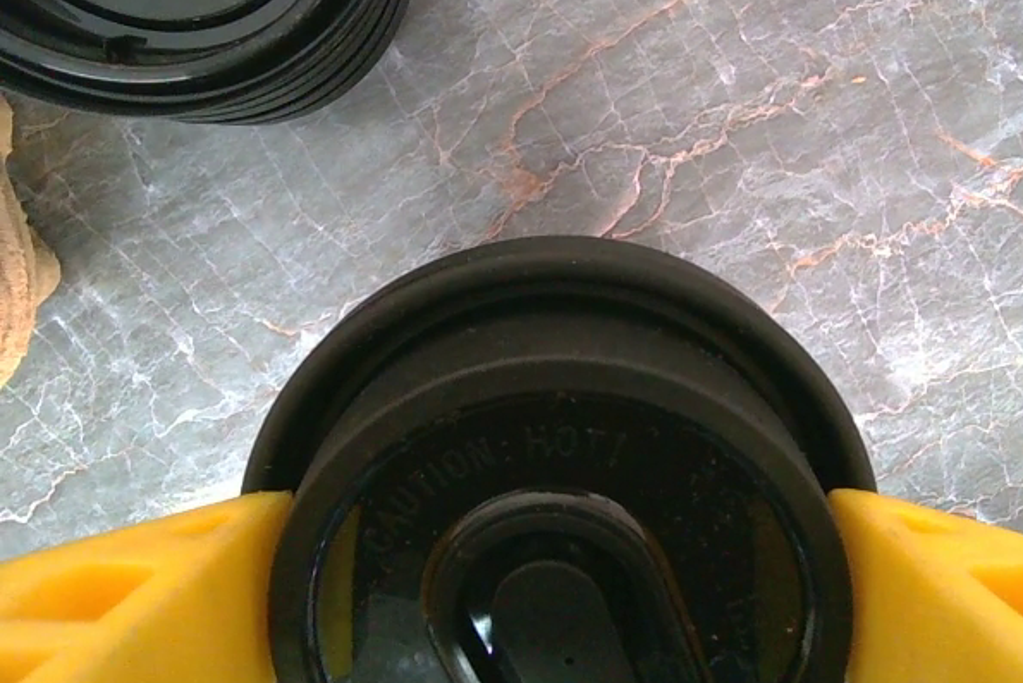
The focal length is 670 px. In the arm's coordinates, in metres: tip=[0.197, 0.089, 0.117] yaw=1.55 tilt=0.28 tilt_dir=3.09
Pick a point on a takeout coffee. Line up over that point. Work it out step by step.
Takeout coffee: at (559, 430)
Where the gripper would land: (559, 522)
Offset right in the image: about 0.000 m
Offset up in the image: about 0.020 m
Image right, in the arm's axes = (cos(yaw), sin(yaw)) = (cos(1.55), sin(1.55)) = (0.021, 1.000)
Image up, in the arm's axes = (-sin(yaw), cos(yaw)) = (-1.000, 0.021)
Move = offset right * image right + offset up * image up = 0.000 * (0.021, 1.000) + 0.020 * (-1.000, 0.021) = (-0.020, 0.000) m
Target = tip + move = (0.197, 0.089) + (-0.020, 0.000) = (0.177, 0.089) m
Length of the move = sqrt((-0.020)^2 + 0.000^2) = 0.02000 m
Lined up to begin with (within 0.02 m)? 0.02000 >= 0.02, so no
